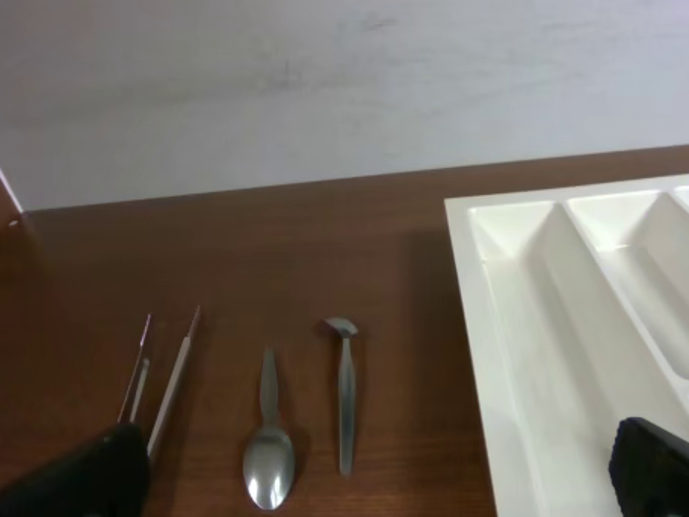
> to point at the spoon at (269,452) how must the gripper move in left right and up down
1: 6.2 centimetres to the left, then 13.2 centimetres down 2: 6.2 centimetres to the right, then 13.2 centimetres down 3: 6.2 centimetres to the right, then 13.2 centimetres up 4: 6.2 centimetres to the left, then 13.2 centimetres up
1
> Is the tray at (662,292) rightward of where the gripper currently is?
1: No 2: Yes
2
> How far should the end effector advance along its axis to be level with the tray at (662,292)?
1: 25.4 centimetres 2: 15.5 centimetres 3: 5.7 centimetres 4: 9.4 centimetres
1
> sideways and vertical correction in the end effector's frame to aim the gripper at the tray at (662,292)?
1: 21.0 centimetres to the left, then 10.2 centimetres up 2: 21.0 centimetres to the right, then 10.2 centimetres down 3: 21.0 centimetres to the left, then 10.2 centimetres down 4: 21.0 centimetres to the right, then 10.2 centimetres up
2
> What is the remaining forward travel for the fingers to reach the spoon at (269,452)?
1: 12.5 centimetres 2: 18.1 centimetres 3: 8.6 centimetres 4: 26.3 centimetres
1
